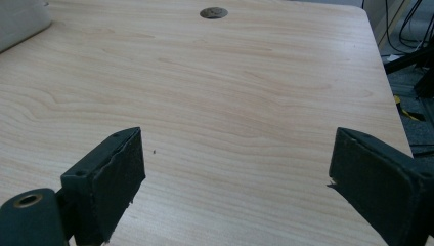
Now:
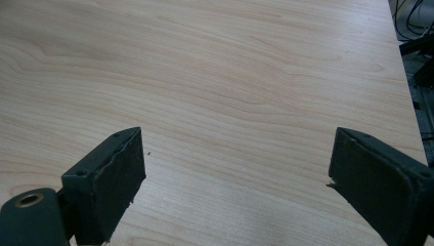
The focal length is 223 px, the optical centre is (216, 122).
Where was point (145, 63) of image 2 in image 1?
[147, 104]
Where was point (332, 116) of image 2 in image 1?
[325, 144]
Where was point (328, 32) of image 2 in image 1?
[316, 62]
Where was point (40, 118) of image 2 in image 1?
[51, 164]
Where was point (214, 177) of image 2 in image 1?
[215, 213]
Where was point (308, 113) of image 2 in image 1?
[302, 143]
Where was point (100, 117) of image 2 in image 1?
hidden
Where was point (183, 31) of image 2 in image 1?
[181, 71]
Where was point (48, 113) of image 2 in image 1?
[59, 158]
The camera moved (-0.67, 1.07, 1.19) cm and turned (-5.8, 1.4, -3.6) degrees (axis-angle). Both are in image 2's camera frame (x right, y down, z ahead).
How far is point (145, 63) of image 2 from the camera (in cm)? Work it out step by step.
Match in image 1: (147, 104)
Lens distortion: small
With the camera's turn undone = (147, 104) rotated by (5.8, -1.4, 3.6) degrees = (142, 76)
Shift in y = 76 - 63 = 13 px
Pixels from centre = 76 - 122 = -46 px
Depth = (focal length * move down - pixels from centre * move ahead) / shift = (223 * 1.07 - (-46) * 1.19) / 13 = (238.61 - (-54.74)) / 13 = 293.35 / 13 = 22.6 cm
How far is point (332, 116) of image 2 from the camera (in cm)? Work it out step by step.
Match in image 1: (325, 144)
Lens distortion: small
With the camera's turn undone = (325, 144) rotated by (5.8, -1.4, 3.6) degrees = (317, 128)
Shift in x = 317 - 332 = -15 px
Pixels from centre = 317 - 216 = 101 px
Depth = (focal length * move right - pixels from centre * move ahead) / shift = (223 * (-0.67) - 101 * 1.19) / (-15) = (-149.41 - 120.19) / (-15) = -269.6 / (-15) = 18.0 cm
